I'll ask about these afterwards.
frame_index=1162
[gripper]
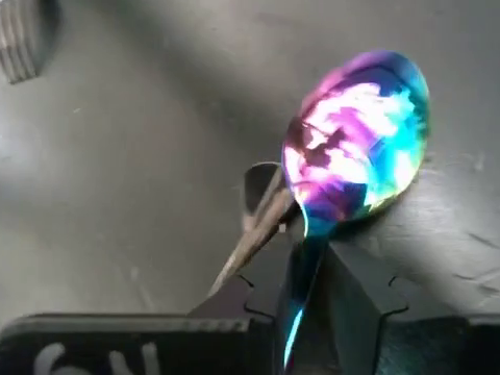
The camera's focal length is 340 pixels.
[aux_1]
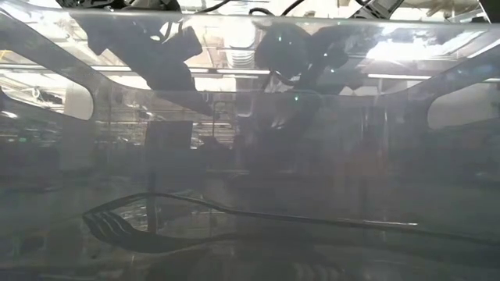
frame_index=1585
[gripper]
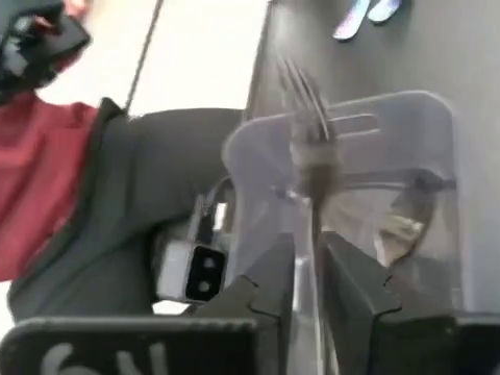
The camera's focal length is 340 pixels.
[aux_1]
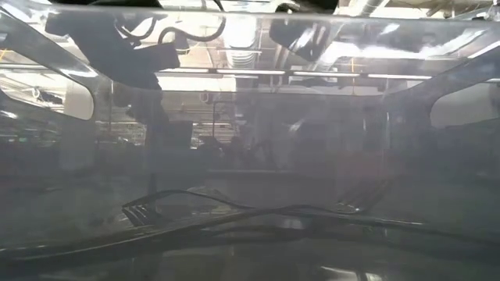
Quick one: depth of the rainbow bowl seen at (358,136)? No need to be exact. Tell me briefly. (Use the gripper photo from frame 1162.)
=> About 9 cm from the camera.
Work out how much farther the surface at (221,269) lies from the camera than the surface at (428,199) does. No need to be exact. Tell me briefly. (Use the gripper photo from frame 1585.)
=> Around 6 cm deeper.
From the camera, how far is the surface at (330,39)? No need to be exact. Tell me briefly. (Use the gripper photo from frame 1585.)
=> Somewhere near 32 cm.
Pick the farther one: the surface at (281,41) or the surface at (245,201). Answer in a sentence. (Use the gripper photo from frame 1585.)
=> The surface at (281,41) is further away.
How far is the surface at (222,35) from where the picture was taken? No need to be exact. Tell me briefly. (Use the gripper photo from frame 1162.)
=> Looks like 15 cm.
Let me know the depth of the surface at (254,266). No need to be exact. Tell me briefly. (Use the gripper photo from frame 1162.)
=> 8 cm or so.
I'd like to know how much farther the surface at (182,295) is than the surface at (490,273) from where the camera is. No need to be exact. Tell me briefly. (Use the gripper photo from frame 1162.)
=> 3 cm farther.
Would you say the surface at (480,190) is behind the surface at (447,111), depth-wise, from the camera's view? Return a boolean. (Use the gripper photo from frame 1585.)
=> true
